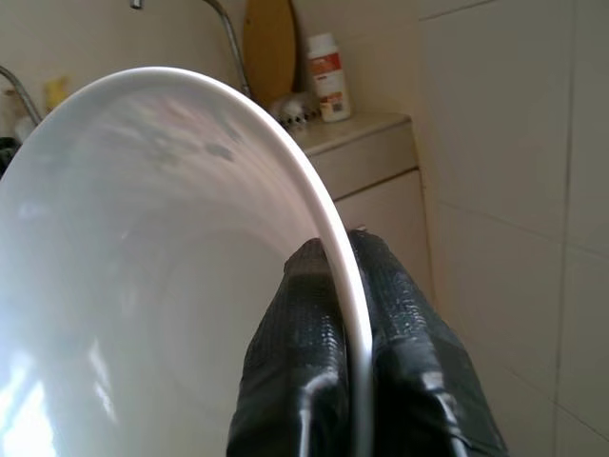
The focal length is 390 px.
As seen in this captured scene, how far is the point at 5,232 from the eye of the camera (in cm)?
12.2

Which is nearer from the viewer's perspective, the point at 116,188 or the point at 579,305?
the point at 116,188

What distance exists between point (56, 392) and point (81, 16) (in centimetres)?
97.1

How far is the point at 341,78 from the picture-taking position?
2.078ft

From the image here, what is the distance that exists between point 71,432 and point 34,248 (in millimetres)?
63

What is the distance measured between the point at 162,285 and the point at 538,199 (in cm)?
41.5

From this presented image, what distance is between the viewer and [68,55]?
2.808 ft

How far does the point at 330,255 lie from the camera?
0.217ft

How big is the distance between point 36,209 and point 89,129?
36 mm

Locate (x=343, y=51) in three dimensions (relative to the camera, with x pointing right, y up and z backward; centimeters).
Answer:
(7.0, 30.0, -67.2)

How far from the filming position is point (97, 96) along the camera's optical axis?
0.10 meters

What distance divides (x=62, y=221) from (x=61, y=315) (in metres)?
0.03

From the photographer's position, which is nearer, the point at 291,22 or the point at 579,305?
the point at 579,305

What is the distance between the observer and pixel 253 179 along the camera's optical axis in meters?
0.11

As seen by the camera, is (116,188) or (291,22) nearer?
(116,188)

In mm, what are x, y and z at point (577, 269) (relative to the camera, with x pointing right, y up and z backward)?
(289, -49, -405)

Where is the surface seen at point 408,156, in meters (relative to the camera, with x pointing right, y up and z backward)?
(0.159, 0.101, -0.585)

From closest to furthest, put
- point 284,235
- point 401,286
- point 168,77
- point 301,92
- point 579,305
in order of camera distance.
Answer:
1. point 401,286
2. point 168,77
3. point 284,235
4. point 579,305
5. point 301,92

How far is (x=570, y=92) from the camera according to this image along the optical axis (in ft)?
1.13

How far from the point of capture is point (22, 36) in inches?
32.50

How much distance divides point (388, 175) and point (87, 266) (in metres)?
0.50

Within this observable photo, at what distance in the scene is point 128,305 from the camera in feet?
0.45

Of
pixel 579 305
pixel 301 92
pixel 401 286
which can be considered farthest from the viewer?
pixel 301 92
